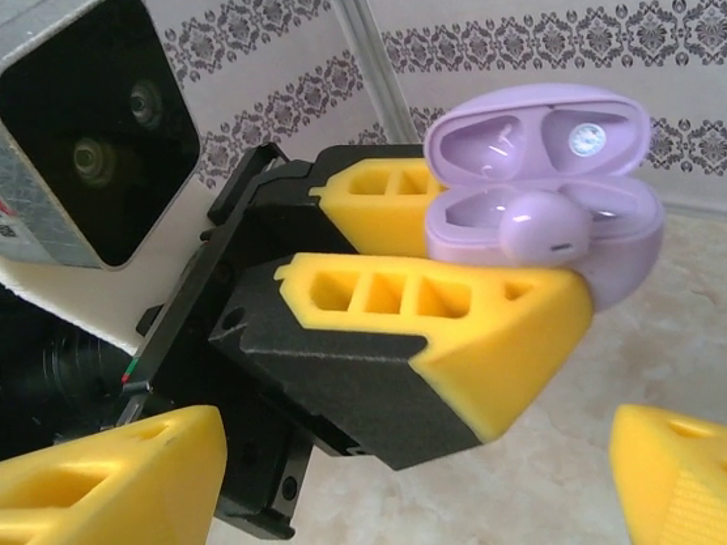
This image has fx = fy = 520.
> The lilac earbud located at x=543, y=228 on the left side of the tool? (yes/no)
No.
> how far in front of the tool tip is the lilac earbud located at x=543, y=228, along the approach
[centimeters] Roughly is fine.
2
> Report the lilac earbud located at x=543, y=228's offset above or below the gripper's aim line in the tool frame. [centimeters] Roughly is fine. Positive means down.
-3
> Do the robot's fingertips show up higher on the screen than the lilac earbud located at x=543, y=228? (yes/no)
No.
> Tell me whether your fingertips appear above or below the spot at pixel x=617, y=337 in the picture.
Below.
